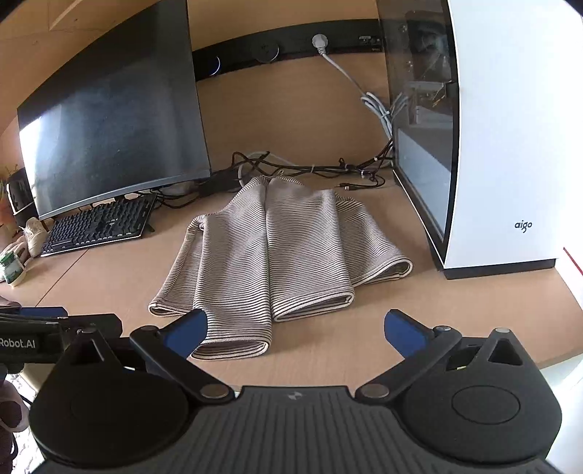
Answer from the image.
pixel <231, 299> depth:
29.4 centimeters.
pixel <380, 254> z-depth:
32.2 centimeters.
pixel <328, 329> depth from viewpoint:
25.9 centimeters.
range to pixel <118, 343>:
7.3 centimeters.
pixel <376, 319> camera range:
26.0 centimeters.
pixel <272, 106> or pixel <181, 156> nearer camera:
Pixel <181, 156>.
